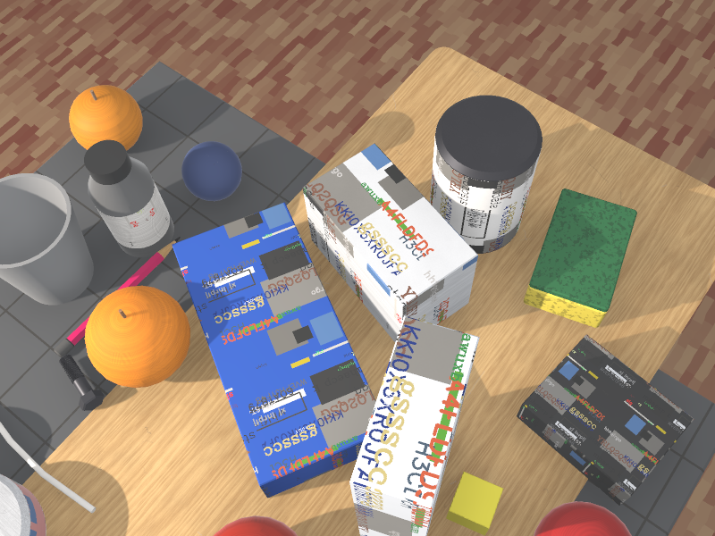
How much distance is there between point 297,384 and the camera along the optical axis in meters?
0.539

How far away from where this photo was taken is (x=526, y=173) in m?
0.539

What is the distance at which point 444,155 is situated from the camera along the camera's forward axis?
0.540 metres

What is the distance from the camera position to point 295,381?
540mm

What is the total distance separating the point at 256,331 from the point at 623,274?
286 millimetres

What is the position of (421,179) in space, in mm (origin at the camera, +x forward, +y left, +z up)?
(660, -54, 75)

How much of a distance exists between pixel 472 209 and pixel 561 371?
0.424 feet

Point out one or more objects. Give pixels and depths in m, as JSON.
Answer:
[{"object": "box", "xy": [604, 419], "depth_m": 0.528}]

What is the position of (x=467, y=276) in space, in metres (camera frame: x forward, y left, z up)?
(0.557, -0.078, -0.006)

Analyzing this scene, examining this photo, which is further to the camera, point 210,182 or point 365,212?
point 210,182

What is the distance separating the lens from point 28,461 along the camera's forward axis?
21.88 inches

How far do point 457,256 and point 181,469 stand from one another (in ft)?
0.797

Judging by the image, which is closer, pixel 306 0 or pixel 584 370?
pixel 584 370

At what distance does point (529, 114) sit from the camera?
550 mm

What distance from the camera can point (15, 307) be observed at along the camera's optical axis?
61.9 cm

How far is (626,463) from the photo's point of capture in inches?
20.24

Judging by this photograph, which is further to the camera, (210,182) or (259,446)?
(210,182)

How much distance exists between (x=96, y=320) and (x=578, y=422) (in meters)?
0.335
